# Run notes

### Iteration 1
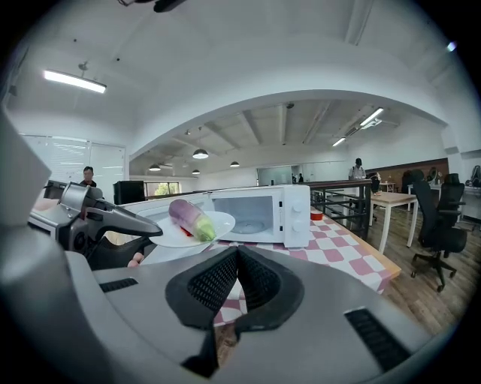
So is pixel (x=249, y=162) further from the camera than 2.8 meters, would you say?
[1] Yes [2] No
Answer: 1

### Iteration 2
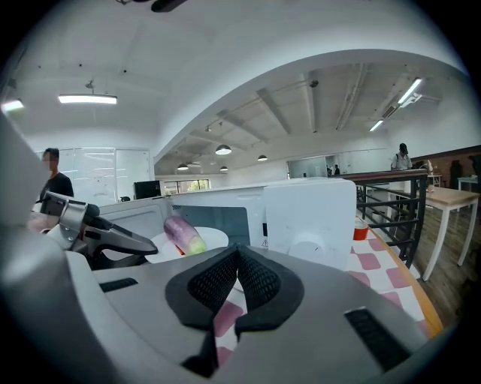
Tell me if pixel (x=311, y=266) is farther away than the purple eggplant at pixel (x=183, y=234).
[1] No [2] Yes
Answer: 1
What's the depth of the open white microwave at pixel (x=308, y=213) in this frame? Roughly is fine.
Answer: 0.1 meters
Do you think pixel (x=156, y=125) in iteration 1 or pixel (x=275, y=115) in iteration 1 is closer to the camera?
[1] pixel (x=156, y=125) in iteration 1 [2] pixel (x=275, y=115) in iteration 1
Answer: 1
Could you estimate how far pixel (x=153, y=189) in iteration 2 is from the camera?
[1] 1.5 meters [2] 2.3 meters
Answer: 1
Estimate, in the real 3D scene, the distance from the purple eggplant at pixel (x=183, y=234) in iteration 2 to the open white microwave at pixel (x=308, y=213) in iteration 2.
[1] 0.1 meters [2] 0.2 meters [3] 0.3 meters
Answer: 2
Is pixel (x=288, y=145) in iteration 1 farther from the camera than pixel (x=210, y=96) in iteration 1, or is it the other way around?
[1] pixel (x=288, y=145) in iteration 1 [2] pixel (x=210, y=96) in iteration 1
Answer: 1
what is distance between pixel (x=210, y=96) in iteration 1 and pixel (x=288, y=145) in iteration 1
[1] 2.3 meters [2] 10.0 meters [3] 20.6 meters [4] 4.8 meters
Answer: 4
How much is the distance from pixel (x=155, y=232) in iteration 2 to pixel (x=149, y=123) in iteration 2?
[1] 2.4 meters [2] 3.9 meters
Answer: 2
